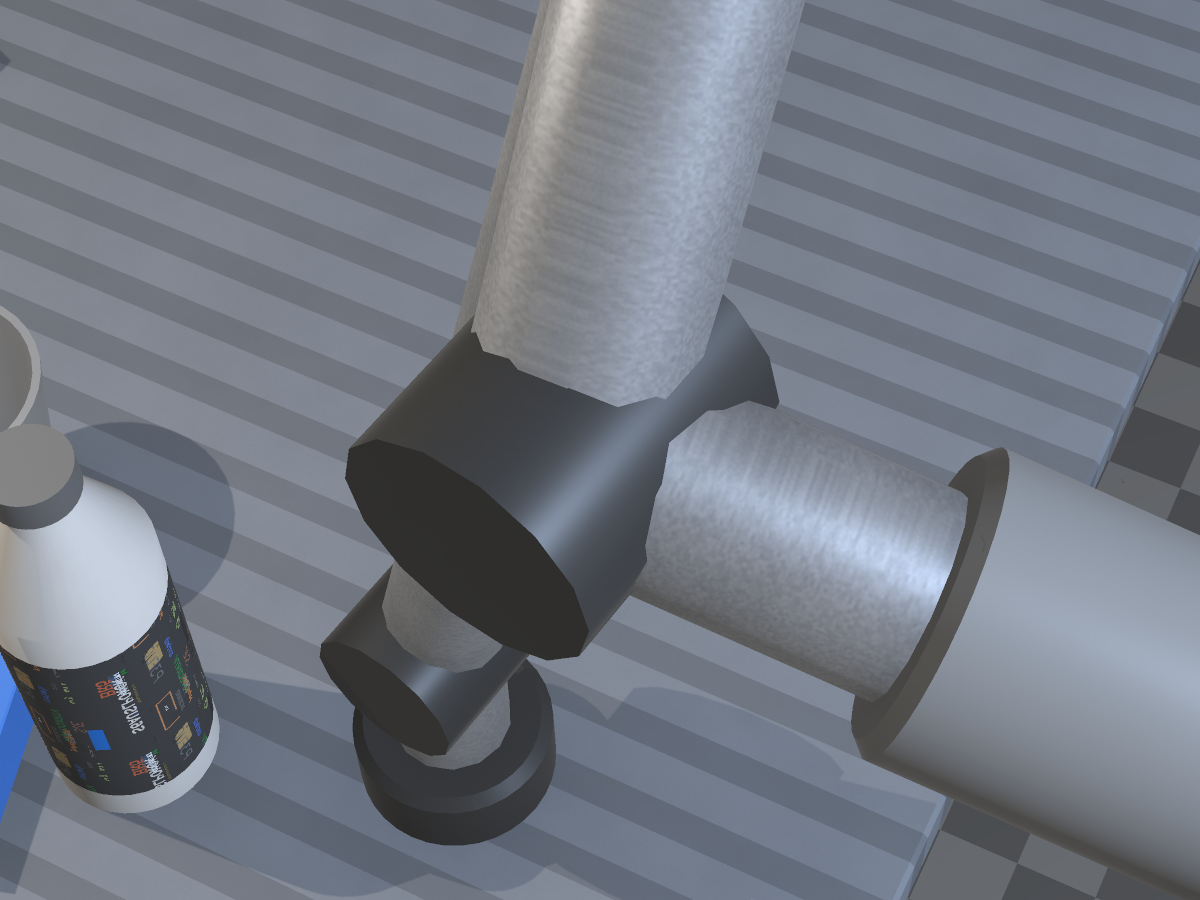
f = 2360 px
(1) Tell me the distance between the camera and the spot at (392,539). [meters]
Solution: ~0.428 metres
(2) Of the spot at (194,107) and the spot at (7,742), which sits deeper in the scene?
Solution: the spot at (194,107)
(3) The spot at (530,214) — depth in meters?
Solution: ~0.395 metres
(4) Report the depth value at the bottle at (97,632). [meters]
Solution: ~0.743 metres
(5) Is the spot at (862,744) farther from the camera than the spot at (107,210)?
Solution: no
